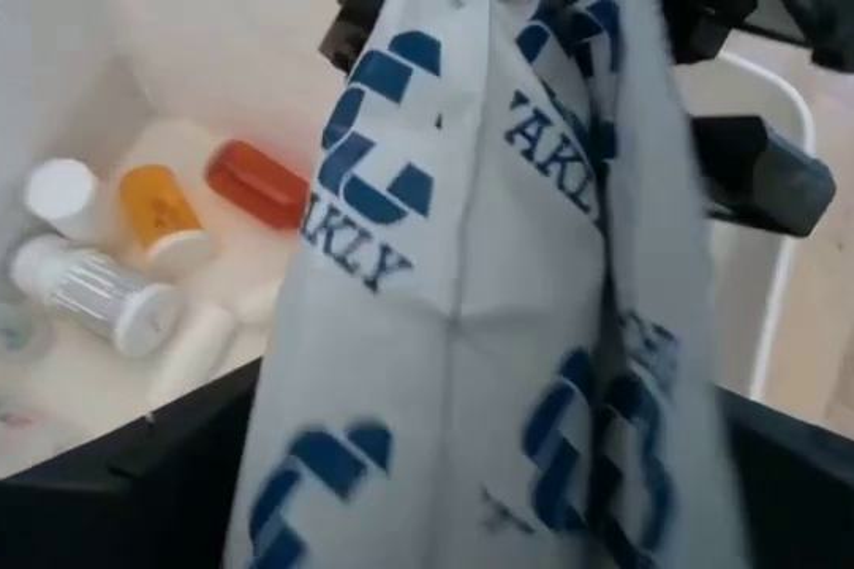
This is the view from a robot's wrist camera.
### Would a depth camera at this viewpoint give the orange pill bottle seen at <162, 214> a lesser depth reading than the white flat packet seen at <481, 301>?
No

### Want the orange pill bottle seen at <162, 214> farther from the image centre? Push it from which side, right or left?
Right

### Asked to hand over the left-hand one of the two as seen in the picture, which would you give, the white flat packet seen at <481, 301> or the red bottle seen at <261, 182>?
The red bottle

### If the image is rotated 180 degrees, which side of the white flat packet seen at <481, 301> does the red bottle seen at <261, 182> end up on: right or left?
Right

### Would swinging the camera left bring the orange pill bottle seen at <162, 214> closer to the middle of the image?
Yes

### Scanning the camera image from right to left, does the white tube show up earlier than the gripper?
No

